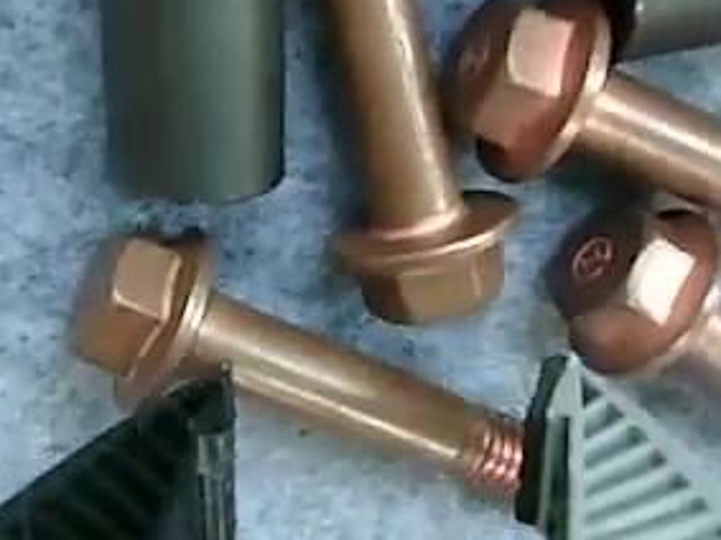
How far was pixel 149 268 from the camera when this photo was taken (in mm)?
129

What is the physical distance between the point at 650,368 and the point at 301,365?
0.043m

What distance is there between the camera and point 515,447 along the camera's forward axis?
5.80 inches

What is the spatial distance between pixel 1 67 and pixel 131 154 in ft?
0.059

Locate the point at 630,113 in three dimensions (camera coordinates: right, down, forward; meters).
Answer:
(0.031, -0.018, 0.132)

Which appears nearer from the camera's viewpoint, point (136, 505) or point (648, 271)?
point (136, 505)

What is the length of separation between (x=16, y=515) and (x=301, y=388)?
0.138 ft

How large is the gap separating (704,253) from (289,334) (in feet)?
0.165

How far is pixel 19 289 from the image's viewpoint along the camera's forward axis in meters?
0.133

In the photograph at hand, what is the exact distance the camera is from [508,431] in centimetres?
14.8

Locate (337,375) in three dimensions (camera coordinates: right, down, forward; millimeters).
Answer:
(-3, 13, 140)

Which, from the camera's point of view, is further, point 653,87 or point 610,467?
point 653,87

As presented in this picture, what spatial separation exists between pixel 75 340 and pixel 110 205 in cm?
1.7

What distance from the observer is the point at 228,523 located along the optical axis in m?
0.125

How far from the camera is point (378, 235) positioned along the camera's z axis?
134 millimetres

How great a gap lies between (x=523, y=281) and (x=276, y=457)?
0.127 ft

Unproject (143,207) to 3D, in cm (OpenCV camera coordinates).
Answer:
(-2.6, -0.7, 13.4)

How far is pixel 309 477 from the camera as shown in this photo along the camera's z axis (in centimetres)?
14.9

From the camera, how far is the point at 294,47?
0.133 metres

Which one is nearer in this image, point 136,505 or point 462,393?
point 136,505

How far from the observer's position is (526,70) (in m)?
0.125
